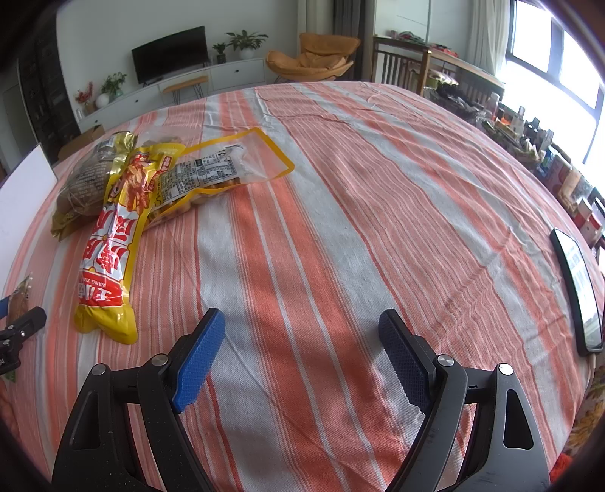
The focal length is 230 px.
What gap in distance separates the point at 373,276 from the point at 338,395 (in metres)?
0.072

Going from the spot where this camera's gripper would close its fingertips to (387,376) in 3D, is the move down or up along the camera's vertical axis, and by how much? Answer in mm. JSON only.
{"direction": "down", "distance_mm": 26}

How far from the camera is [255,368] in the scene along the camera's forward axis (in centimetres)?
10.4

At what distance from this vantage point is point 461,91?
591mm

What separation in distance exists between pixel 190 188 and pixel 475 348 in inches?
8.77

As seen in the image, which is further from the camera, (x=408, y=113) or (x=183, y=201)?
(x=408, y=113)

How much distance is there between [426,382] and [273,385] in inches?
2.75

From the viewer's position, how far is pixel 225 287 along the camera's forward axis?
5.23 inches

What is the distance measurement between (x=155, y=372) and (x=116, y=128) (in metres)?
0.597

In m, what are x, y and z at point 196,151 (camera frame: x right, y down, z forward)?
(-0.097, -0.094, 0.190)

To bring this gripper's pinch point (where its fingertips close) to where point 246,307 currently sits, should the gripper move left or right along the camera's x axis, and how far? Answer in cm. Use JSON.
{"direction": "left", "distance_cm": 3.1}

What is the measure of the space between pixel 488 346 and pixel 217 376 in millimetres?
157

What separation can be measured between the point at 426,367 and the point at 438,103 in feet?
2.708

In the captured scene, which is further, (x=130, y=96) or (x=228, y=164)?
(x=130, y=96)

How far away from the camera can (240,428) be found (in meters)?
0.085

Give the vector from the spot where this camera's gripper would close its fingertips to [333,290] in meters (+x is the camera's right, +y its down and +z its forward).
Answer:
(0.018, -0.014, 0.002)

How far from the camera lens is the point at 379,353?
10.7 cm

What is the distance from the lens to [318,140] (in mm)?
245

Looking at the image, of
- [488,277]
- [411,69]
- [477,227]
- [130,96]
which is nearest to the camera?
[488,277]

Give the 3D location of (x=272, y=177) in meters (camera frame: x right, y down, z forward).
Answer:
(-0.021, -0.057, 0.174)

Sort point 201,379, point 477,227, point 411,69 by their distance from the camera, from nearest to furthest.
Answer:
point 201,379 → point 477,227 → point 411,69

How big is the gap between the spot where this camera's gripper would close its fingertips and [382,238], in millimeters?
77

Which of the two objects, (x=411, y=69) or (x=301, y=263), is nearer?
(x=301, y=263)

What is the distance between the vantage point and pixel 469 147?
264mm

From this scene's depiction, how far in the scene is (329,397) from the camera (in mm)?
95

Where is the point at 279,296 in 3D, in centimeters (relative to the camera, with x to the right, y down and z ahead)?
(-1.1, 2.5, 12.9)

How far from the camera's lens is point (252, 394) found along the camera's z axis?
0.314 feet
